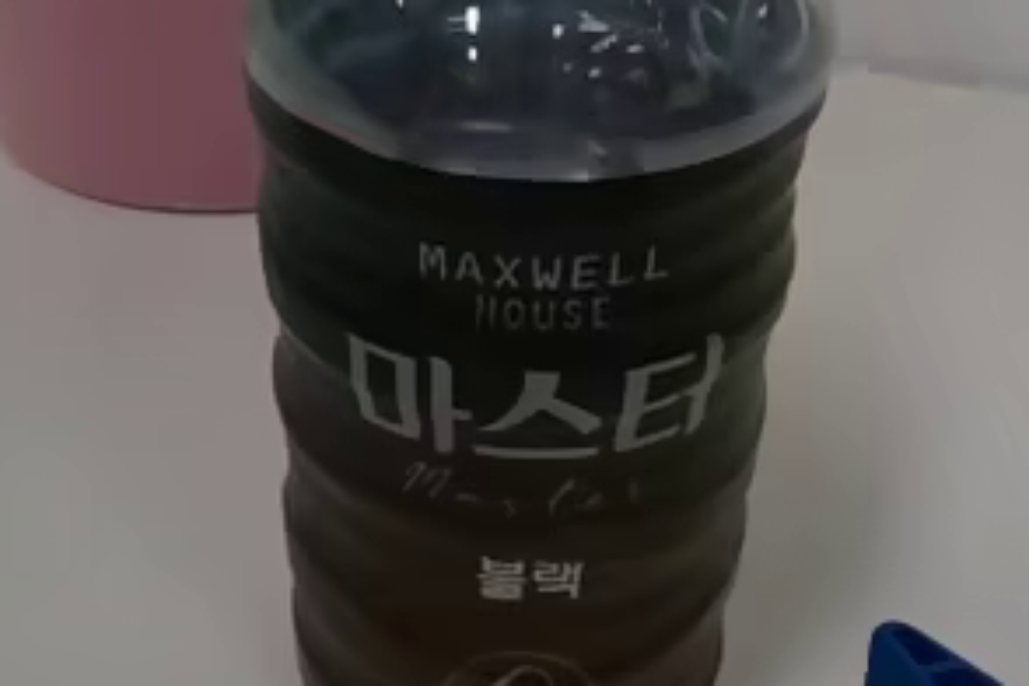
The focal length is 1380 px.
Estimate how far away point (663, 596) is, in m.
0.181
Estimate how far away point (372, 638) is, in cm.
19.2
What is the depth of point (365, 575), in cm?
18.4
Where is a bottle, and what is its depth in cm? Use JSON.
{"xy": [537, 96], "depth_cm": 13.9}
